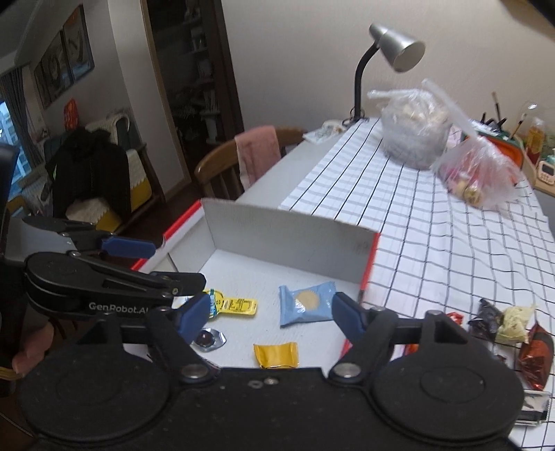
Quick one: depth of the desk lamp at (395, 52) in m? Just the number. 0.518
Quick one: depth of the grid-patterned cloth at (434, 243) in m? Just the number. 0.404
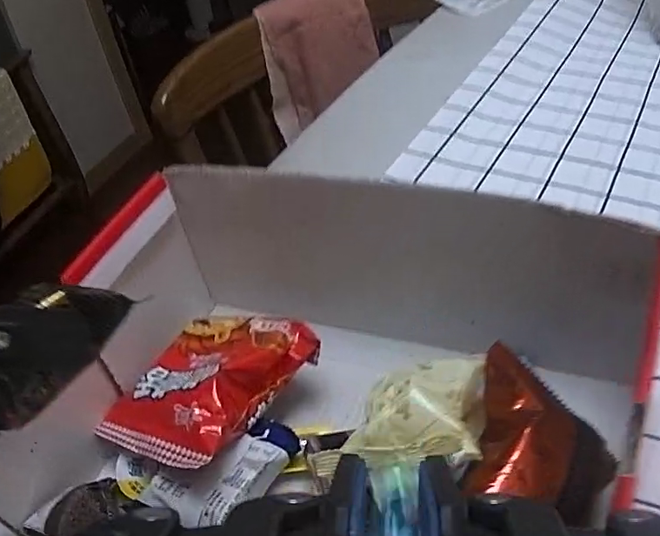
Quick one: depth of the surface at (195, 35) in m? Just the number. 3.188
Quick one: depth of the surface at (62, 515) in m? Just the number. 0.282
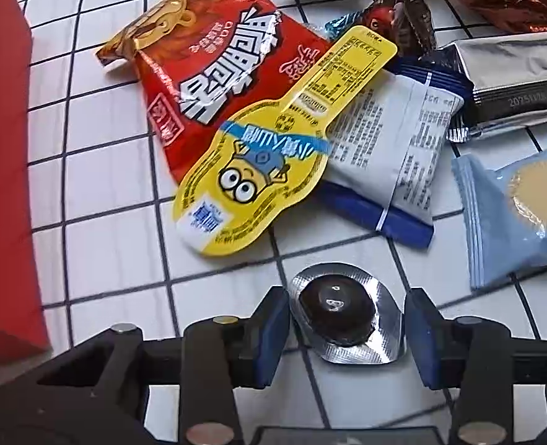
Quick one: depth of the surface at (113, 171) in m? Just the number. 0.212
Quick one: depth of the small foil-cupped chocolate at (342, 319) in m? Just the number. 0.156
